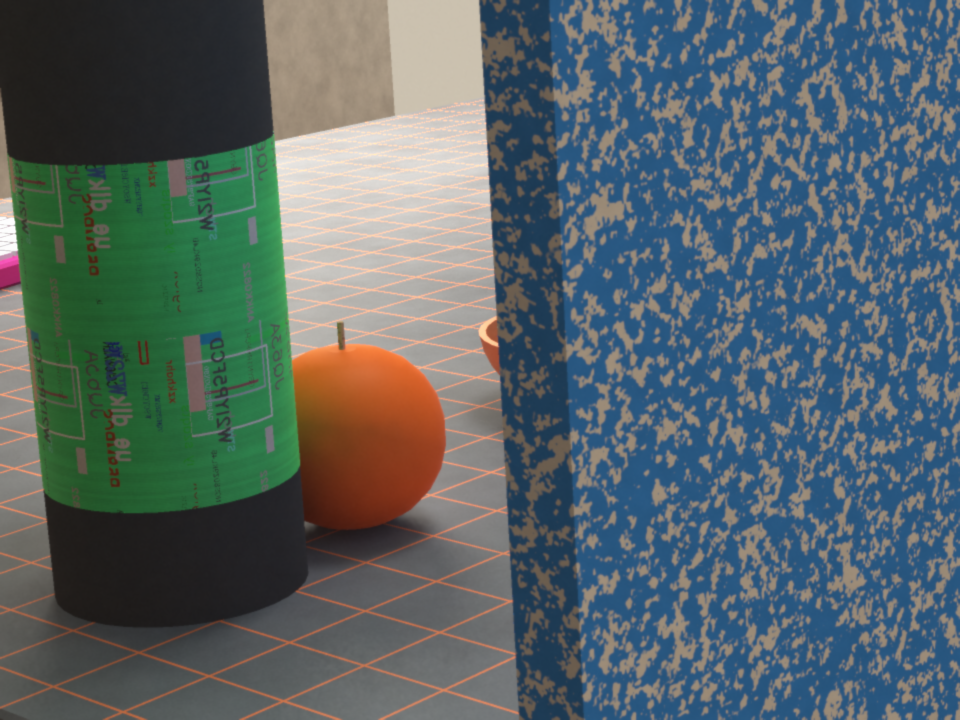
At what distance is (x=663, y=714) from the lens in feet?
1.818

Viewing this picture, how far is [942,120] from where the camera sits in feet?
2.001

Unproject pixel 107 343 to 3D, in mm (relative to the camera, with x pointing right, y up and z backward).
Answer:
(-120, 5, -758)

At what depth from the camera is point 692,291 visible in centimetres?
54.1

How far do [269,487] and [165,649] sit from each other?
0.065 meters

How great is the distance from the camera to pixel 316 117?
20.920 ft

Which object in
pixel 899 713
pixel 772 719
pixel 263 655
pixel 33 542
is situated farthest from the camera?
pixel 33 542

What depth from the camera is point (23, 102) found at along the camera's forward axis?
75.1 centimetres

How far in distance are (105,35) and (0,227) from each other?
684 millimetres

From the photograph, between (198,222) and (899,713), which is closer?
(899,713)

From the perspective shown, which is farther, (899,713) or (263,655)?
(263,655)

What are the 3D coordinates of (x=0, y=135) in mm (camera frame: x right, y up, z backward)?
(-1113, 521, -5480)

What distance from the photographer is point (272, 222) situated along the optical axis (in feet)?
2.558

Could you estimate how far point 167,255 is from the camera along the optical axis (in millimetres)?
751

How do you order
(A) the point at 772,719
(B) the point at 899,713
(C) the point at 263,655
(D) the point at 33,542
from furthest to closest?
(D) the point at 33,542, (C) the point at 263,655, (B) the point at 899,713, (A) the point at 772,719

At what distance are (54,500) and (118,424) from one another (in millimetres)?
45

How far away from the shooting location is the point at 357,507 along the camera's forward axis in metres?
0.843

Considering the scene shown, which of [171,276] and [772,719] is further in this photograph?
[171,276]

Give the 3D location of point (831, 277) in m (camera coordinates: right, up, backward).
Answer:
(0.087, 0.020, -0.582)

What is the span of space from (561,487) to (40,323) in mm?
301

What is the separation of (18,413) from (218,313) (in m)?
0.317

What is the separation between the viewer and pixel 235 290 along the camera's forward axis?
30.11 inches

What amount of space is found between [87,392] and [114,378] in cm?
1.1
